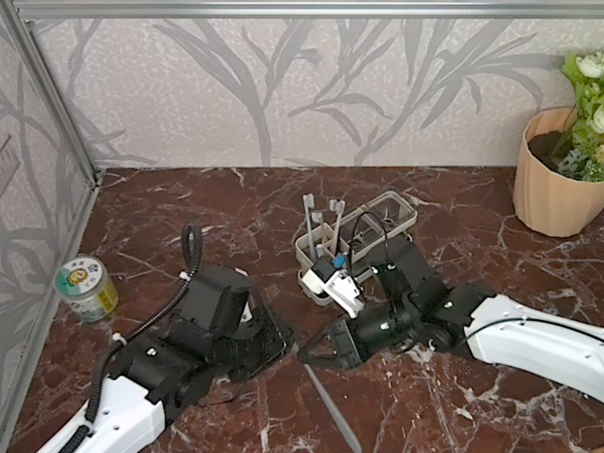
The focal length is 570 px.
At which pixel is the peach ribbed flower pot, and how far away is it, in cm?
(552, 201), 102.9 cm
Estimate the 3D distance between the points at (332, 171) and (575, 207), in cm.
49.8
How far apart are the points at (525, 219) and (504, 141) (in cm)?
19.2
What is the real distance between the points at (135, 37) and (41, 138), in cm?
27.8
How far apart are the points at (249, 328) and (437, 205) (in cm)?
60.3
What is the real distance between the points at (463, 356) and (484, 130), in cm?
68.1
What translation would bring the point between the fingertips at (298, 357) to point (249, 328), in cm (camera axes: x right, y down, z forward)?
-5.4, -5.8, -9.3
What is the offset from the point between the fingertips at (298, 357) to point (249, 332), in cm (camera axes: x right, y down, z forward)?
-5.3, -5.5, -10.0
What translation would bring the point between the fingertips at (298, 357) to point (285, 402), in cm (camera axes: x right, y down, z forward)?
-2.9, 10.2, 12.6
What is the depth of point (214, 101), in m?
1.136
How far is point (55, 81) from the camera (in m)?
1.072
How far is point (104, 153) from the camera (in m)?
1.230
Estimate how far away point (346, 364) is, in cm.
71.2
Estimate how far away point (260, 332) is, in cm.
69.8
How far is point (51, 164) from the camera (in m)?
1.137
